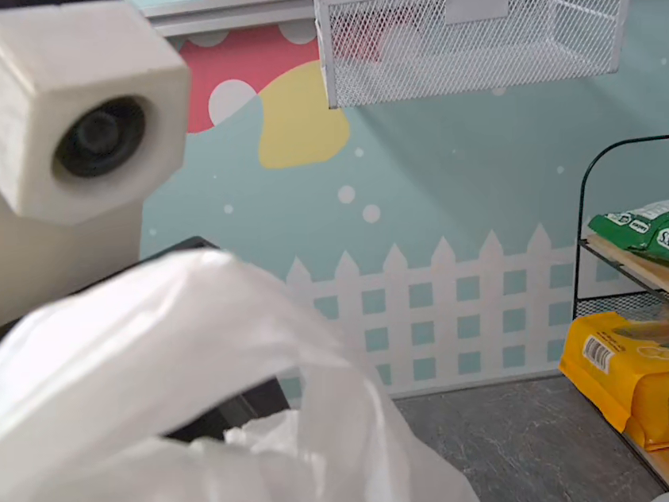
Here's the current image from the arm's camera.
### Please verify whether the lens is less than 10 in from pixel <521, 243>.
no

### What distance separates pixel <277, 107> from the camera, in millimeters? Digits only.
601

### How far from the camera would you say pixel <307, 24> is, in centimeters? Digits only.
58.1

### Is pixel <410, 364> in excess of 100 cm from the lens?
no

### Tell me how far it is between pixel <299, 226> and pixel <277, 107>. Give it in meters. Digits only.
0.131

